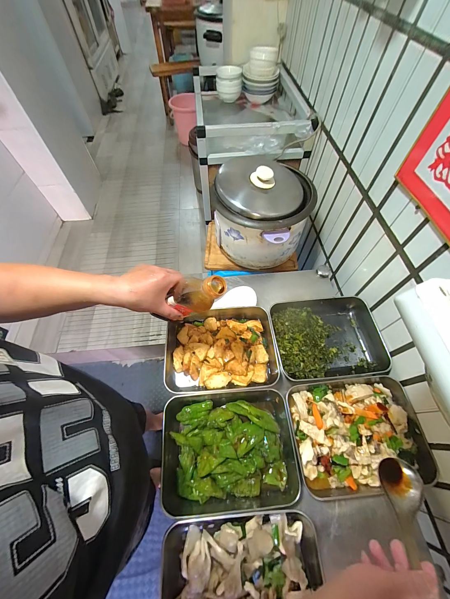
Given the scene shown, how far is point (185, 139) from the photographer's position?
7.217ft

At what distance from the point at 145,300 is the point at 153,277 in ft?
0.136

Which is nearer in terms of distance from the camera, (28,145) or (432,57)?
(432,57)

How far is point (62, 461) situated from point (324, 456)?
374mm

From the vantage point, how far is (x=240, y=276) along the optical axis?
27.21 inches

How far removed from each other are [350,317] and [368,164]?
1.256 ft

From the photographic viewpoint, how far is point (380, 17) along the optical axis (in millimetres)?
487

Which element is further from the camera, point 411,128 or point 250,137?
point 250,137

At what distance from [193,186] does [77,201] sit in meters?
0.806

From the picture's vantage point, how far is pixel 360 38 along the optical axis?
0.563 metres

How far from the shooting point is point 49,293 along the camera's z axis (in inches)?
13.53

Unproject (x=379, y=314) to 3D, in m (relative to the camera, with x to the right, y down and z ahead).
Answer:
(0.375, 0.038, 0.560)

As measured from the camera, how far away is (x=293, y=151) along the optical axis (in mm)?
824

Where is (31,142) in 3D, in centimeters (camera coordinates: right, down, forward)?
(-102.0, -82.5, 121.1)

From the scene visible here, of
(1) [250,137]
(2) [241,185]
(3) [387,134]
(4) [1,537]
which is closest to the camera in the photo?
(4) [1,537]

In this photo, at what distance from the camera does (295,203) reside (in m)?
0.642

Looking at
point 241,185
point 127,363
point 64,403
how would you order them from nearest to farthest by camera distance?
point 64,403 → point 241,185 → point 127,363

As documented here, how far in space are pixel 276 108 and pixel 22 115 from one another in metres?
1.225

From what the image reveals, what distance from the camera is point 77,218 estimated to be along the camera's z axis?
155.5cm

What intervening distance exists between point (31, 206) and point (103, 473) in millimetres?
1765

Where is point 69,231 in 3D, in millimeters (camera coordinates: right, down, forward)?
(-1080, -476, 1601)

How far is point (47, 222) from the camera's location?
1526 mm

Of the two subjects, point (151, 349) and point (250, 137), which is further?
point (151, 349)
